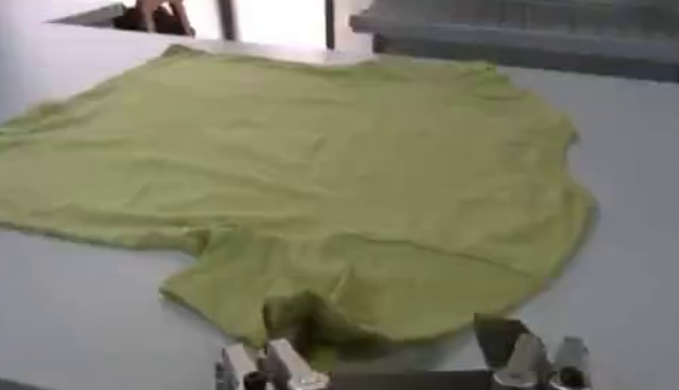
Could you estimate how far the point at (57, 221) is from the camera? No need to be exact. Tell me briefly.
Around 34 centimetres.
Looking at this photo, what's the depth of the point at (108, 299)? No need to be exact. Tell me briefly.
Its depth is about 28 centimetres.
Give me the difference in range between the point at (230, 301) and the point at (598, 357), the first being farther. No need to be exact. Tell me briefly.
4 centimetres, approximately.
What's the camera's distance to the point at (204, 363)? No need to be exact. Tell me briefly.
The camera is 24 centimetres from the point at (204, 363).
